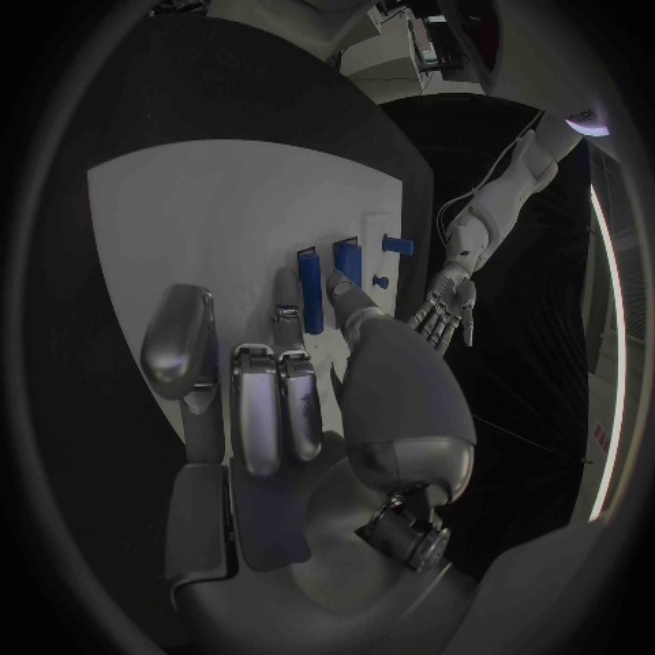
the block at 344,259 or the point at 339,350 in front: the block at 344,259
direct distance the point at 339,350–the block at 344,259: 103 mm
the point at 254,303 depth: 130 mm
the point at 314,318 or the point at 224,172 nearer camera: the point at 224,172
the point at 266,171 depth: 111 mm
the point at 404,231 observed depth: 355 mm
